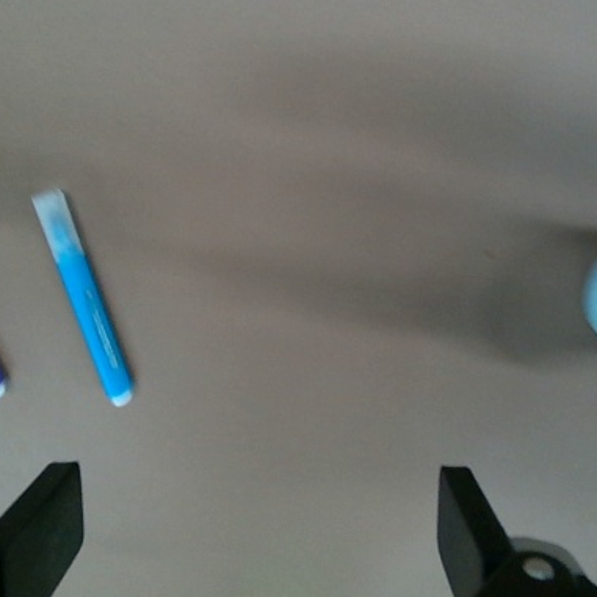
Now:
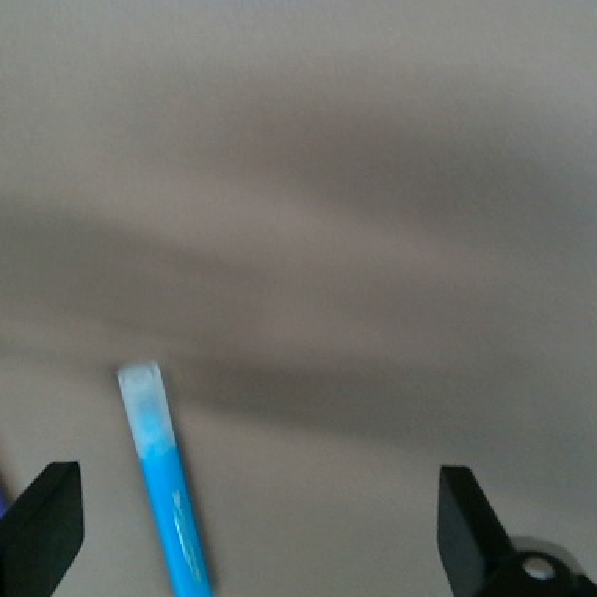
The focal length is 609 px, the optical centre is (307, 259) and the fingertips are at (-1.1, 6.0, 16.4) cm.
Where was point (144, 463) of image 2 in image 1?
[59, 265]
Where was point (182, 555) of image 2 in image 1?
[100, 342]
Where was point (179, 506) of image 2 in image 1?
[93, 303]
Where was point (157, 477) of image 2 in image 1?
[71, 277]
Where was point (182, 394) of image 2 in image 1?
[83, 213]
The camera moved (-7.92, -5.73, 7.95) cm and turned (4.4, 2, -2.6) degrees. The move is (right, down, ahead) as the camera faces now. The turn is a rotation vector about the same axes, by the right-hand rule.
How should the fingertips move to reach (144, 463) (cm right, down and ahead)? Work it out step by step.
In image 1: (59, 265)
Lens distortion: small
Corrected for the turn = (59, 265) rotated by (-4.4, -2, 2.6) degrees = (32, 300)
Shift in y = 300 − 463 = -163 px
Pixels from centre = 300 − 259 = 41 px
Depth = (focal length × move down − pixels from centre × move ahead) / shift = (609 × (-5.73) − 41 × 7.95) / (-163) = (-3489.57 − 325.95) / (-163) = -3815.52 / (-163) = 23.4 cm
Right of the camera = (x − centre x) × depth / focal length = (144 − 307) × 23.4 / 609 = -6.3 cm
Down from the camera = (y − centre y) × depth / focal length = (463 − 259) × 23.4 / 609 = 7.8 cm
Offset = (right, down, depth) − fingertips = (-6.3, 7.8, 23.4) − (-1.1, 6.0, 16.4) = (-5.2, 1.8, 7.0) cm
Would closing now pinch that exact spot? no
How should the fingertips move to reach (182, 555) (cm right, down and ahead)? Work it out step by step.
In image 1: (100, 342)
Lens distortion: small
Corrected for the turn = (100, 342) rotated by (-4.4, -2, 2.6) degrees = (68, 381)
Shift in y = 381 − 555 = -174 px
Pixels from centre = 381 − 259 = 122 px
Depth = (focal length × move down − pixels from centre × move ahead) / shift = (609 × (-5.73) − 122 × 7.95) / (-174) = (-3489.57 − 969.9) / (-174) = -4459.47 / (-174) = 25.6 cm
Right of the camera ≈ -5.3 cm
Down from the camera ≈ 12.6 cm
Offset = (right, down, depth) − fingertips = (-5.3, 12.6, 25.6) − (-1.1, 6.0, 16.4) = (-4.2, 6.6, 9.2) cm
Would closing now pinch that exact spot? no
